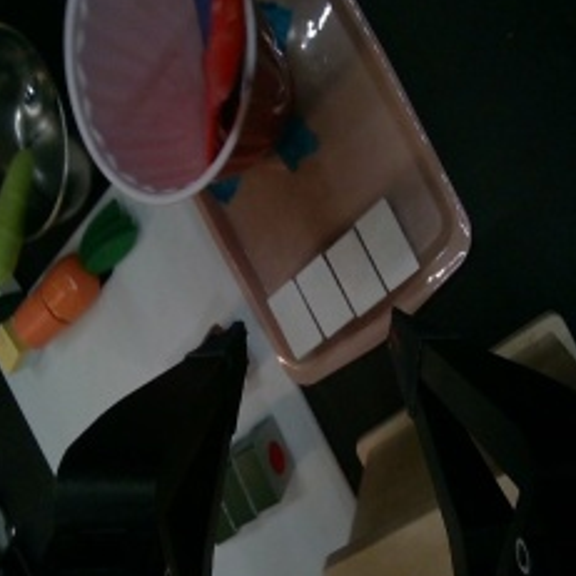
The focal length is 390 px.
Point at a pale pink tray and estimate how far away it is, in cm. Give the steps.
Position in the image: (372, 145)
Opposite edges: (205, 218), (410, 110)
Span in the image = √((410 − 205)² + (218 − 110)²) = 232 px
Actual span ≈ 15.5 cm
Depth = focal length × actual span / span in the image = 390 × 15.5 / 232 = 26.1 cm
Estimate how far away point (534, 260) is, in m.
0.241
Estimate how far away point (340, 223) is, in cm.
27.4
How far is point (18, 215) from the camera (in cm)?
29.5
